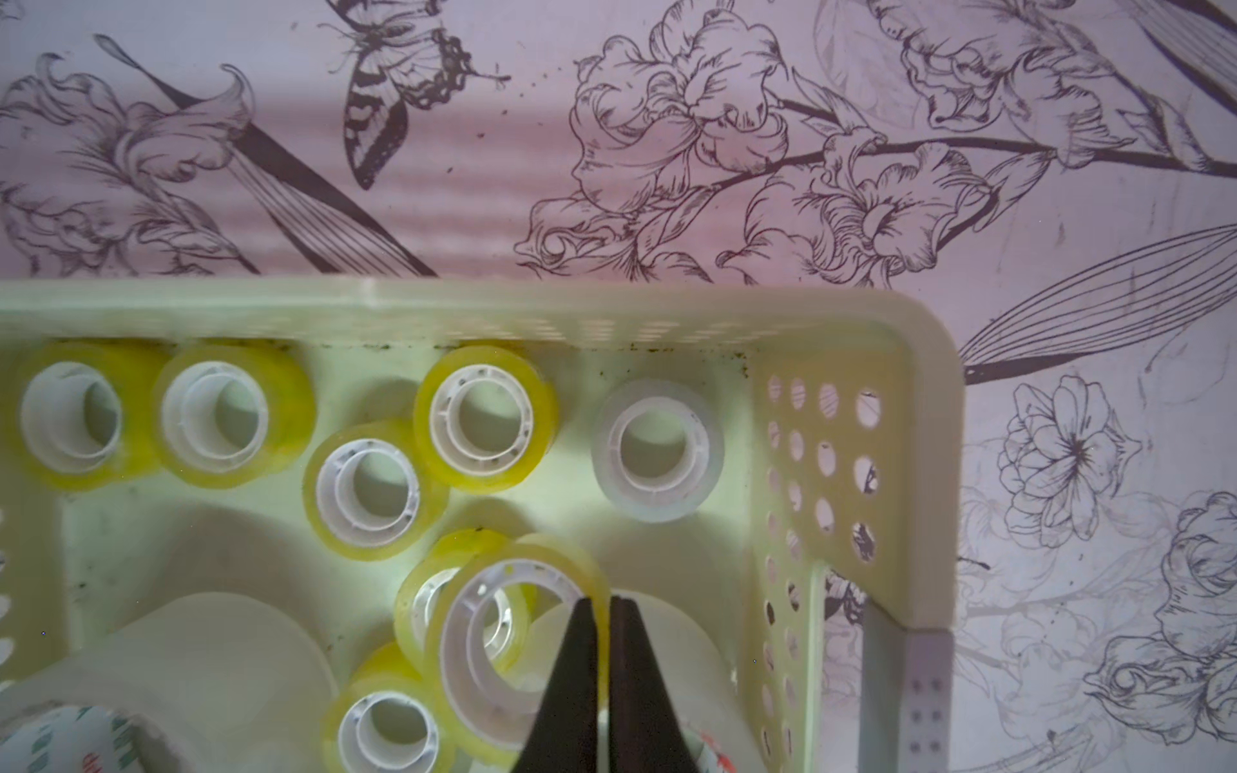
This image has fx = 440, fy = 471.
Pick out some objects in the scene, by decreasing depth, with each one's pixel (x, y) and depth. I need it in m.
1. clear tape roll: [678, 493], 0.163 m
2. large white tape roll: [215, 682], 0.145 m
3. plastic basket: [841, 410], 0.113 m

